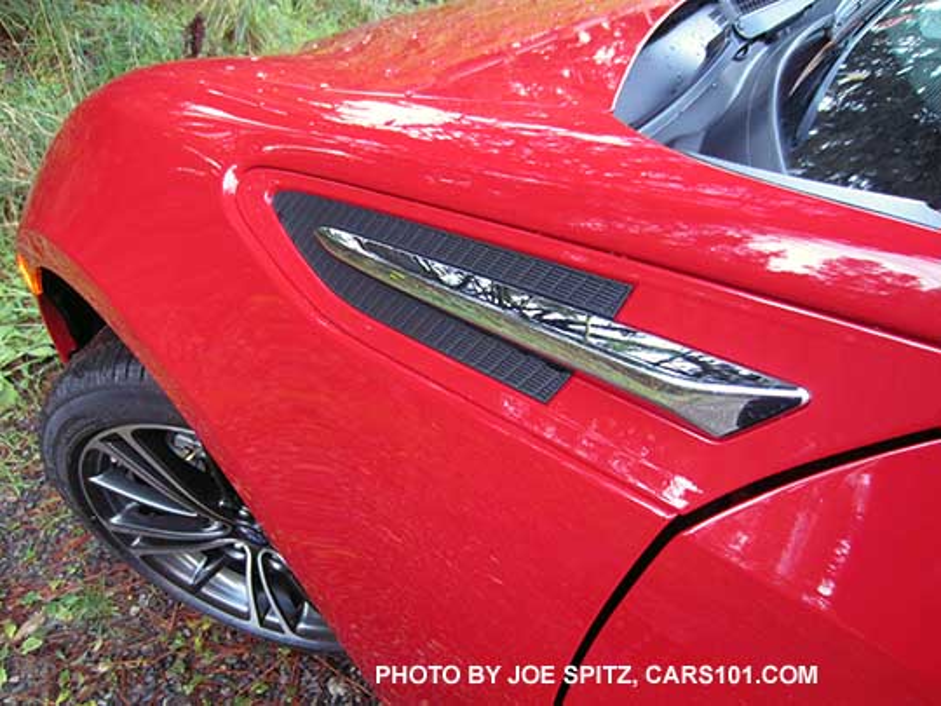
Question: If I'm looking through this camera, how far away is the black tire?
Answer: I'd say 143.6 centimeters.

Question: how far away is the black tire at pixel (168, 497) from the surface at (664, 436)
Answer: Close to 76.8 centimeters.

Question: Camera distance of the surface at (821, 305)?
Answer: Depth: 86.7 centimeters.

